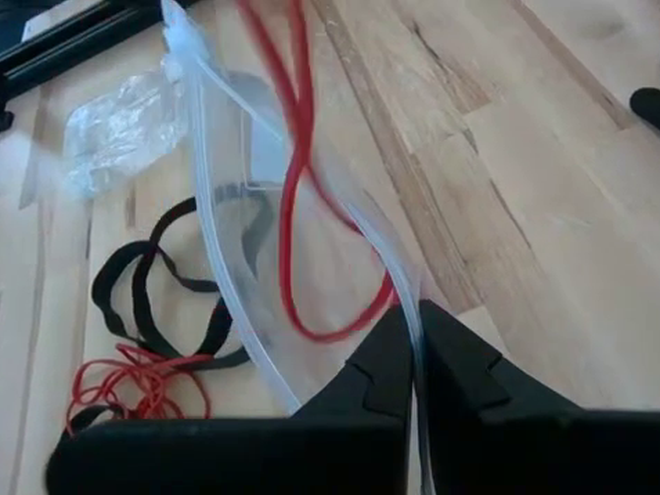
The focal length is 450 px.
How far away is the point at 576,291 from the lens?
0.224 metres

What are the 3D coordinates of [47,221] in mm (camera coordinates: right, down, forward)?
(-254, -23, 427)

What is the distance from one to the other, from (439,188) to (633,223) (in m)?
0.112

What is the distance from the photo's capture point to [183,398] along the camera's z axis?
28.3 centimetres

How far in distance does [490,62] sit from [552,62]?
4.3 cm

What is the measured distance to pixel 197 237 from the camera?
0.347 m

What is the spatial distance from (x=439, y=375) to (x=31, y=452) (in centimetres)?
33.4

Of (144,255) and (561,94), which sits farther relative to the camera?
(144,255)

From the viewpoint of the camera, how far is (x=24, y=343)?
0.360 metres

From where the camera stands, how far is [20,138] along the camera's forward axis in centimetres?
52.3

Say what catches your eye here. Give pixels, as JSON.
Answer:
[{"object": "thin red rubber band", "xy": [294, 176]}]

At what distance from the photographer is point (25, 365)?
1.142 feet

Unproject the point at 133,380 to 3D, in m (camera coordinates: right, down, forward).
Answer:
(-0.126, 0.087, 0.301)

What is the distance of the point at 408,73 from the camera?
13.67 inches

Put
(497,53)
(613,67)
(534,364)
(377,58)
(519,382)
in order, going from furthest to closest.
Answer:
(377,58) → (497,53) → (613,67) → (534,364) → (519,382)

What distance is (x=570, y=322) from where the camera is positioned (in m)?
0.218

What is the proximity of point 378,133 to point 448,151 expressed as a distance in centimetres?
5.8

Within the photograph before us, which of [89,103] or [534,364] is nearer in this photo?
[534,364]
